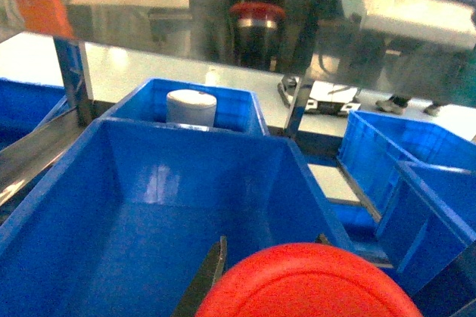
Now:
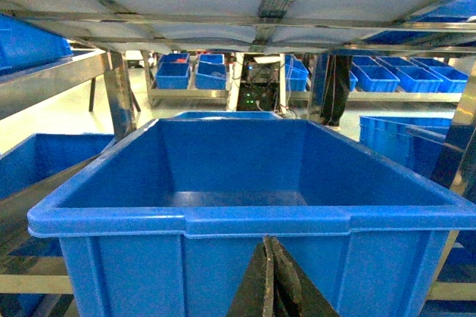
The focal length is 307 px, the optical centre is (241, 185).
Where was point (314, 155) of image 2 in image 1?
[289, 191]
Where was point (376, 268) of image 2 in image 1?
out of view
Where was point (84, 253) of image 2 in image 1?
out of view
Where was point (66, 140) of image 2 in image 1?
[6, 85]
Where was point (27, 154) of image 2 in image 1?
out of view
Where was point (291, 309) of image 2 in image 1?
on the gripper
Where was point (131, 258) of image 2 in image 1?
out of view
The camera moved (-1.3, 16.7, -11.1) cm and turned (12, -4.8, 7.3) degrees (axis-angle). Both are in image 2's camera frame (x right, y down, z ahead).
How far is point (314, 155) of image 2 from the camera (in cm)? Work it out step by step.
In image 1: (289, 191)
Lens distortion: small
Without the rotation = (289, 191) rotated by (-12, 4.8, -7.3) degrees = (322, 249)
Parallax in y = 249 - 155 = 94 px
Pixels from centre = 249 - 185 = 64 px
Depth = (focal length × move down - pixels from centre × move ahead) / parallax = (307 × 16.7 - 64 × (-11.1)) / 94 = (5126.9 - (-710.4)) / 94 = 5837.3 / 94 = 62.1 cm
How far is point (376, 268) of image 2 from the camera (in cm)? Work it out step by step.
In image 1: out of view, so can't triangulate
Depth by eye ≈ 25.8 cm
